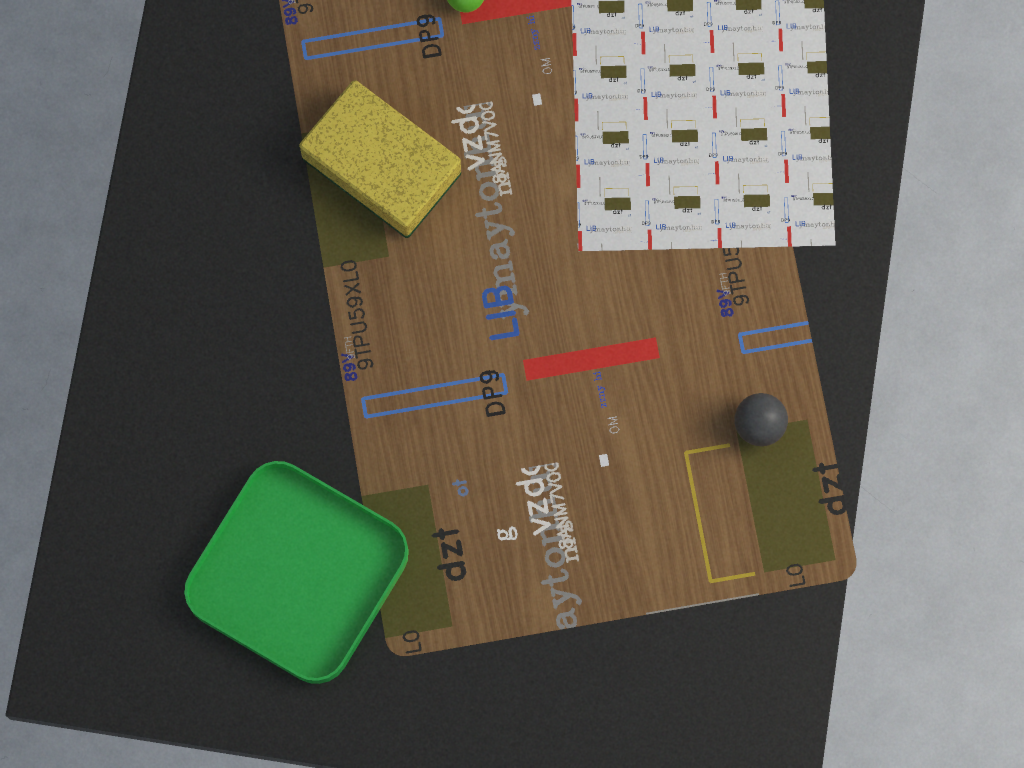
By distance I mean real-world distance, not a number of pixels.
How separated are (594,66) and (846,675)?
0.875 meters

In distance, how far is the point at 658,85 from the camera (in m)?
2.606

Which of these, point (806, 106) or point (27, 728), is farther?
point (27, 728)

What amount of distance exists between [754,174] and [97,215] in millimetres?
990

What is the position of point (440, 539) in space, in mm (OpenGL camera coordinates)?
(-57, -124, -2517)

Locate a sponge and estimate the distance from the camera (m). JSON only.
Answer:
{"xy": [380, 159], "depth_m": 2.554}

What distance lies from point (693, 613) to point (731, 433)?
15.0cm

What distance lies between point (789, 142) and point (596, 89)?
165 millimetres

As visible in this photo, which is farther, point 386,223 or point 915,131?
point 915,131

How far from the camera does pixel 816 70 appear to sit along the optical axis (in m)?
2.608

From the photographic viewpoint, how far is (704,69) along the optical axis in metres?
2.609

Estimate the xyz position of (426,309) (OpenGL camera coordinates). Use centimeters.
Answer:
(-7.0, 6.1, -256.2)

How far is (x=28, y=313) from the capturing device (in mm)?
3318

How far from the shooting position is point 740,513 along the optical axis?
2521 millimetres

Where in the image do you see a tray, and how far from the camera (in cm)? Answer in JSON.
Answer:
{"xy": [296, 572], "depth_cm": 250.8}

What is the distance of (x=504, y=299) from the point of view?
256.4 cm

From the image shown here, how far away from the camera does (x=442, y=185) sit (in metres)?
2.555

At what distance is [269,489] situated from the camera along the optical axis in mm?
2524
